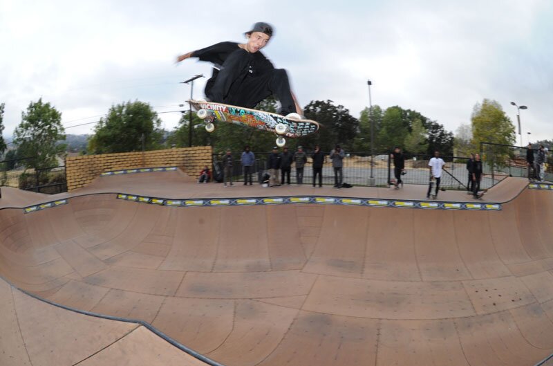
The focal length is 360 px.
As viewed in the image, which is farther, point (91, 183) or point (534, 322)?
point (91, 183)

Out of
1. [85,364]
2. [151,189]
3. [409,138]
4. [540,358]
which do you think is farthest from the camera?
[409,138]

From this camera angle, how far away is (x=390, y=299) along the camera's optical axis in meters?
7.29

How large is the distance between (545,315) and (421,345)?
9.41 feet

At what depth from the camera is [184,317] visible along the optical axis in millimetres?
7211

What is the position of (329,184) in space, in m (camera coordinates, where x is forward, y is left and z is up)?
(13.45, -1.98, -0.05)

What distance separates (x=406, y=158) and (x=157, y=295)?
32.7ft

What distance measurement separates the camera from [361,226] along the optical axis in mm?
9547

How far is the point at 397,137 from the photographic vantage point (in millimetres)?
66562

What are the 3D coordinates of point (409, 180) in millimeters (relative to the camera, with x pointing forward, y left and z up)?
(15727, -5841, 121)

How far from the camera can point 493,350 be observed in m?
6.01

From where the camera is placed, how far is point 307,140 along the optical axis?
2958 centimetres

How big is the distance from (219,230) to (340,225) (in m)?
3.35

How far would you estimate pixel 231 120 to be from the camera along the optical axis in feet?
42.2

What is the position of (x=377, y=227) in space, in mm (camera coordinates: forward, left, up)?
(9422, -2645, -1163)

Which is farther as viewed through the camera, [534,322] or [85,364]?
[534,322]

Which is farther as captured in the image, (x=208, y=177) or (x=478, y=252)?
(x=208, y=177)

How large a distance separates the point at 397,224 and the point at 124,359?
23.5 ft

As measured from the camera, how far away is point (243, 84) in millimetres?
12625

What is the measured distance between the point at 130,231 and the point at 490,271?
9761mm

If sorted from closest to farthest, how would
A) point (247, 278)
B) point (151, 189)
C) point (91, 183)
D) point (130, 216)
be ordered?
point (247, 278) → point (130, 216) → point (151, 189) → point (91, 183)

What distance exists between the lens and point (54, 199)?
43.1ft

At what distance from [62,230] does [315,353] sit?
9.62m
